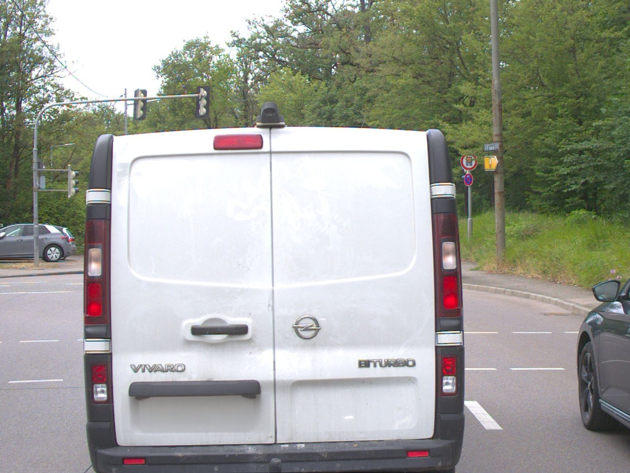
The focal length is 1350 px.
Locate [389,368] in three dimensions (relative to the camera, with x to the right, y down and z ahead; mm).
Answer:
(335, 594, 6106)

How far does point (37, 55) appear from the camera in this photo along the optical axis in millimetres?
65640

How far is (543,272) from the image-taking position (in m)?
29.5

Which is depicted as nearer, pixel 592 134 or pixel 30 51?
pixel 592 134

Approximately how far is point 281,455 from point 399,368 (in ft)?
2.15

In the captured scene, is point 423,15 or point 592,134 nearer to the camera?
point 592,134

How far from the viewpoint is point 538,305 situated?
22657mm

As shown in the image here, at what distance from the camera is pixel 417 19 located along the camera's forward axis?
2717 inches

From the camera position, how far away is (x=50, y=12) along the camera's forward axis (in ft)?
206

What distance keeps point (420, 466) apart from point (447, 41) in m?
66.0

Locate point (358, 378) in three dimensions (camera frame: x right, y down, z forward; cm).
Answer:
(20, 64, 611)

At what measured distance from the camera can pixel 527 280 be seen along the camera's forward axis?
28.3 m

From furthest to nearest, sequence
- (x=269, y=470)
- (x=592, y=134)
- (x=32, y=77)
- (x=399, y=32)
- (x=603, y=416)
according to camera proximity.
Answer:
1. (x=399, y=32)
2. (x=32, y=77)
3. (x=592, y=134)
4. (x=603, y=416)
5. (x=269, y=470)

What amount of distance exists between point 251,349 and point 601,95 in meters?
34.3

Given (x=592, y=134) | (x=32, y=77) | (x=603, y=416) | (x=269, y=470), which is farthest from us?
(x=32, y=77)

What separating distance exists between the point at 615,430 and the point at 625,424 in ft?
0.27

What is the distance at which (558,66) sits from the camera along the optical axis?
39.3m

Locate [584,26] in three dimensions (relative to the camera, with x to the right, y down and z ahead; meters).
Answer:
(7.77, -6.02, 38.84)

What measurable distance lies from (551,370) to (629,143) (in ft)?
84.0

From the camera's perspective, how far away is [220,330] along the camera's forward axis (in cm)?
608

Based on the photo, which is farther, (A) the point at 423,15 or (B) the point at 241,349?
(A) the point at 423,15

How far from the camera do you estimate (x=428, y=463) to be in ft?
19.9

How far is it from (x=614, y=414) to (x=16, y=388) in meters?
5.73
